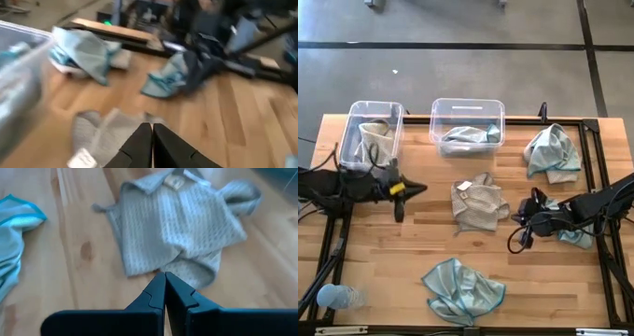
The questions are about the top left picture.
Operator: Check which of the beige towel located at (105, 128) and pixel (262, 113) is farther from the camera.
Robot: pixel (262, 113)
Operator: how much deeper in the frame is pixel (278, 81) than pixel (234, 119)
In centimeters, please. Just the number.
Robot: 17.7
Operator: So how far is pixel (234, 119) from the beige towel located at (105, 128) (centimeters)? Just the number.
Robot: 29.3
Operator: Q: distance between pixel (159, 62) and pixel (34, 126) (centimeters)? Just the number.
Robot: 39.5
